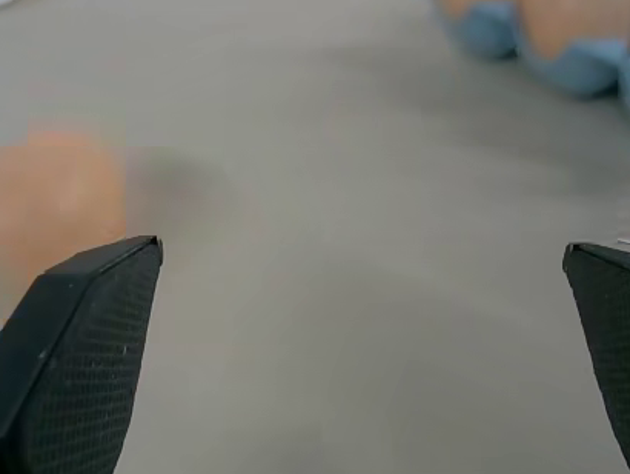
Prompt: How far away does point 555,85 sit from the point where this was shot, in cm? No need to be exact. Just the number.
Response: 23

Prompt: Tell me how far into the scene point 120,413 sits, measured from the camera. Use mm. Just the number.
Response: 82

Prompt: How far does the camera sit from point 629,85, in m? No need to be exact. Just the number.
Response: 0.20

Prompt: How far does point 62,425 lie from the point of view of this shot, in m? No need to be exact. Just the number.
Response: 0.07

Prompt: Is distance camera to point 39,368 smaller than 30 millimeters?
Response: Nope.

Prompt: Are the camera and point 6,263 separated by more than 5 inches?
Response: Yep.

